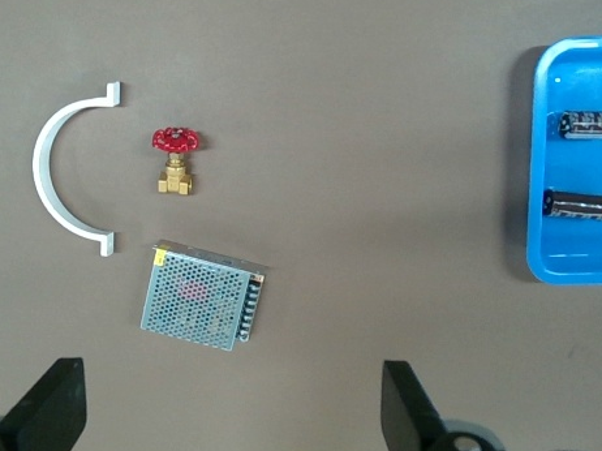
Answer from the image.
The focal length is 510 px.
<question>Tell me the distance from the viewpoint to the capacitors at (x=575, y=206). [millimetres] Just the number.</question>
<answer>564</answer>
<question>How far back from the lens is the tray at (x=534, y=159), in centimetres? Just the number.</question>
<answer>55.0</answer>
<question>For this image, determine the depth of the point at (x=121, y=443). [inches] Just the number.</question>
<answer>25.6</answer>
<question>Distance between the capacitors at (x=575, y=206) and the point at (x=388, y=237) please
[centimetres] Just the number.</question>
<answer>20.0</answer>
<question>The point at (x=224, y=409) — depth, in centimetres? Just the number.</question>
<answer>64.2</answer>
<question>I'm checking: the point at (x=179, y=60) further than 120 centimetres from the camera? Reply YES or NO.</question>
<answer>NO</answer>
